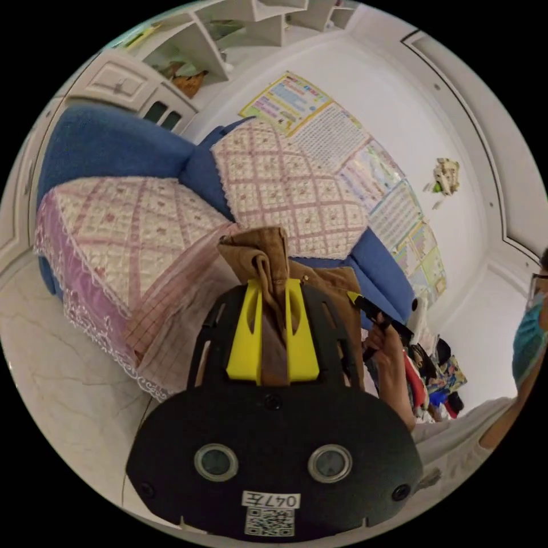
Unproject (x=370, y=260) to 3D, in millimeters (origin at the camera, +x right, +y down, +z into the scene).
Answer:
(1115, -235, 1740)

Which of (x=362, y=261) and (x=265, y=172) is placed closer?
(x=265, y=172)

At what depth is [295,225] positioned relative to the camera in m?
1.309

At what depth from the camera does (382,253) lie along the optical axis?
1772mm

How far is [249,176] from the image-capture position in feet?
3.588

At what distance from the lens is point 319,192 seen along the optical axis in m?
1.339

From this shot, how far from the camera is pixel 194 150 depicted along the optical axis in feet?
2.986

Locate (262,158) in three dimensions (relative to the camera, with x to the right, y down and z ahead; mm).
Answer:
(-118, -998, 1110)

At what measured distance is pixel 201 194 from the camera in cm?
107.6

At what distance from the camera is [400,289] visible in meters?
1.918

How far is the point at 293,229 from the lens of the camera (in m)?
1.310

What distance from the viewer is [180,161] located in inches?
33.02

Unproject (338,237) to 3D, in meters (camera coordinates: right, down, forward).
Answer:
(0.604, -0.419, 1.498)

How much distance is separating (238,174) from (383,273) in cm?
195.2

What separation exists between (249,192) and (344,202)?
96.6 cm

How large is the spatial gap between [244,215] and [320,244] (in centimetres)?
72.6

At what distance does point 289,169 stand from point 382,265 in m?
1.570

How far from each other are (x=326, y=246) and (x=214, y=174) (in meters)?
1.154

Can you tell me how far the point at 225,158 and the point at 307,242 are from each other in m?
0.980

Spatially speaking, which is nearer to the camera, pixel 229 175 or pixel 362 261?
pixel 229 175
